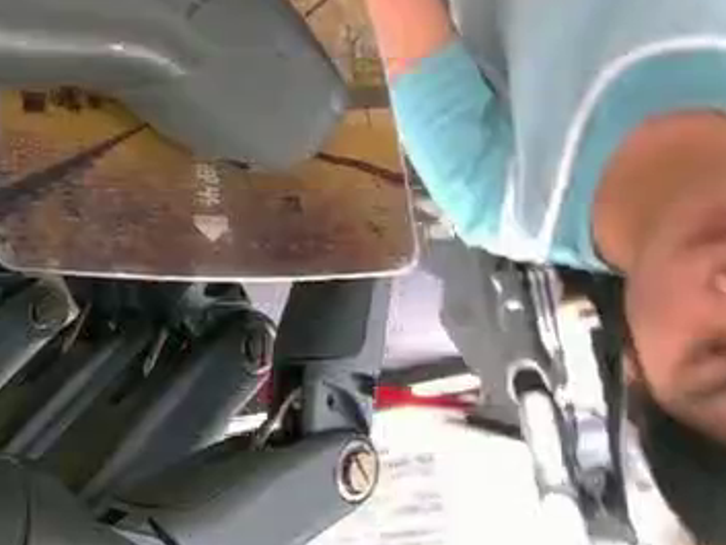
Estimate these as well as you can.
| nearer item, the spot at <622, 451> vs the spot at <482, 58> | The spot at <482, 58> |
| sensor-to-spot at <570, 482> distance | 192.4 cm |
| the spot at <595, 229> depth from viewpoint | 71.1 cm |
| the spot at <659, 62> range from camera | 68.5 cm |
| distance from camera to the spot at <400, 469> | 748.9 cm |
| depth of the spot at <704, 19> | 67.7 cm |
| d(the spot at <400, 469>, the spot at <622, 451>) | 579.1 cm |
